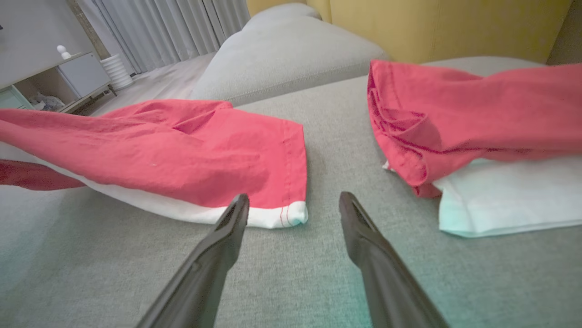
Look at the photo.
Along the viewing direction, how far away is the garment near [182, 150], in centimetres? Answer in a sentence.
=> The garment near [182, 150] appears at a camera distance of 19 centimetres.
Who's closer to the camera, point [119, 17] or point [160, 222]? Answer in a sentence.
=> When point [119, 17] and point [160, 222] are compared by distance to the camera, the closer is point [160, 222].
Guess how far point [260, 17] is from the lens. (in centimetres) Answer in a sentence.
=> The z-distance from the camera to point [260, 17] is 183 centimetres.
